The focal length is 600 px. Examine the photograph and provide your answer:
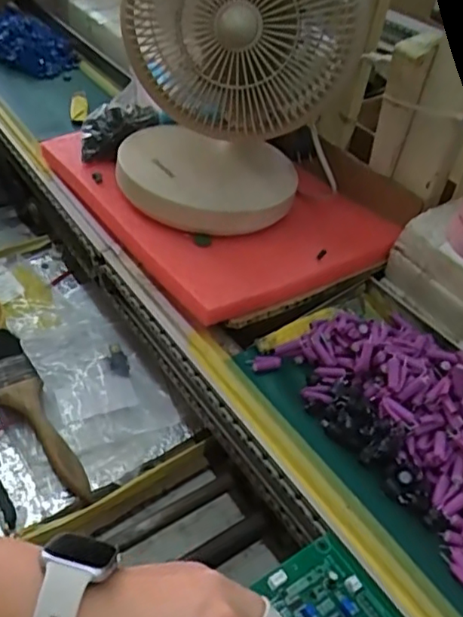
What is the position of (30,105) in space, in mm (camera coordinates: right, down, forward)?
(-302, -306, 869)

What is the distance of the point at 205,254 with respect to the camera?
1.908 ft

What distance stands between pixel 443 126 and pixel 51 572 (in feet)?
1.677

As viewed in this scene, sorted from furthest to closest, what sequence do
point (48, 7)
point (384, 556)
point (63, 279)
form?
point (48, 7) > point (63, 279) > point (384, 556)

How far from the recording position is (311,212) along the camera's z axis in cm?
63.6

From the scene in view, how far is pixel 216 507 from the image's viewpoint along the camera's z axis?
546mm

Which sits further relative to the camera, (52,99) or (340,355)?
(52,99)

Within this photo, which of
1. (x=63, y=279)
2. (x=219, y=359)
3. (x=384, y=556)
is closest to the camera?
(x=384, y=556)

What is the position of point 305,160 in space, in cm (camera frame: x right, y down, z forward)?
(8.5, -17.1, 68.9)

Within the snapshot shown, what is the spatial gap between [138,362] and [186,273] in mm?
129

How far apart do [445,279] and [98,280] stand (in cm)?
34.8

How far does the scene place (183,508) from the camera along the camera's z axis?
50.9 centimetres

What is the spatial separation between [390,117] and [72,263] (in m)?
0.401

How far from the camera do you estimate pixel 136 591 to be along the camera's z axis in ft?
1.013

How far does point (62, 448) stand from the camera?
52.0 centimetres

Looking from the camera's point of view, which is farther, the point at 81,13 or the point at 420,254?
the point at 81,13

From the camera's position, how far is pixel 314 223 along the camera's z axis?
62.5 cm

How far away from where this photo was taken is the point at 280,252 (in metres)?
0.588

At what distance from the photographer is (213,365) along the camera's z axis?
521 millimetres

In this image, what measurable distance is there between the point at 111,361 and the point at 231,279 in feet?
0.531

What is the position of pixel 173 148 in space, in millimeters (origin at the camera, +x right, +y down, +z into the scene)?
(-61, -169, 623)

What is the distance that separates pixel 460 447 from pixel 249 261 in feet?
0.779

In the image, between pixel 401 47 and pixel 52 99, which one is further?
pixel 52 99
